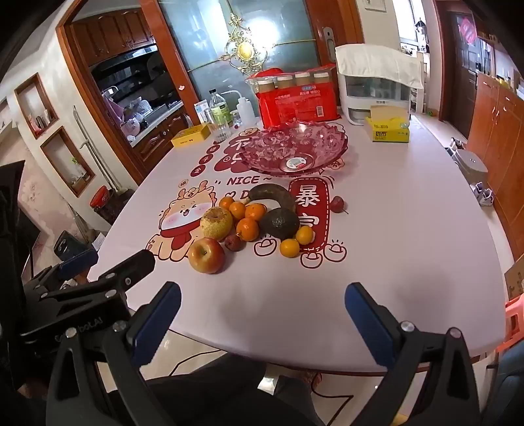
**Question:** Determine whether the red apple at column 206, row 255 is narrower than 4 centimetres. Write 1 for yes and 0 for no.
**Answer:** 0

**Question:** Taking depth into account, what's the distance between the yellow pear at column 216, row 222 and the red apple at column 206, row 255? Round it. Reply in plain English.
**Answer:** roughly 7 centimetres

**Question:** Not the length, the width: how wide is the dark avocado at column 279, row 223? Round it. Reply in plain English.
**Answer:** About 7 centimetres across.

